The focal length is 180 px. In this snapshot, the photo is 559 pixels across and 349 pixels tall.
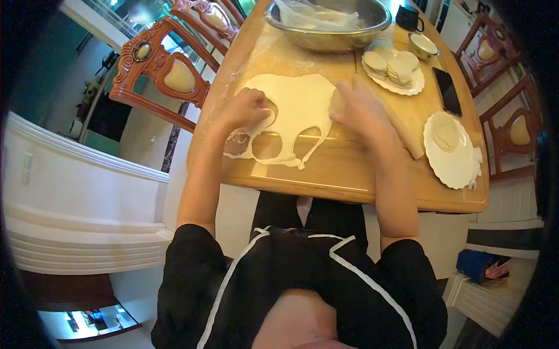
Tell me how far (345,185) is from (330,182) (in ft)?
0.103

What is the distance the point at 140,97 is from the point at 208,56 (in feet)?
1.516

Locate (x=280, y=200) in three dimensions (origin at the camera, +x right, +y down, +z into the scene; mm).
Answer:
(15, 99, 685)

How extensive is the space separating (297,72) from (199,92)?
21.80 inches

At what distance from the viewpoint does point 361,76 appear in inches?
13.98

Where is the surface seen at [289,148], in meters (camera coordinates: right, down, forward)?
(0.028, -0.055, 0.374)

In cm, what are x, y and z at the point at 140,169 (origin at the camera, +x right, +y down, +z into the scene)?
(-101.7, -3.8, 106.4)

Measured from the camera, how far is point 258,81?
1.448 ft

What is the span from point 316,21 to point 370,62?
165 millimetres

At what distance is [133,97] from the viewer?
0.454 metres

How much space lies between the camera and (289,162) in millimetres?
367

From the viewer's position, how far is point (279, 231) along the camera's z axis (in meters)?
0.335

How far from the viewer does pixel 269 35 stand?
0.480m

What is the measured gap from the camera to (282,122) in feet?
1.291

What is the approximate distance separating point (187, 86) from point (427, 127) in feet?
2.962

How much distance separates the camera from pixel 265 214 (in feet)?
2.171

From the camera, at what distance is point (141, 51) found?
1.397 feet

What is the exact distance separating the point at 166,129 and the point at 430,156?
6.749 ft
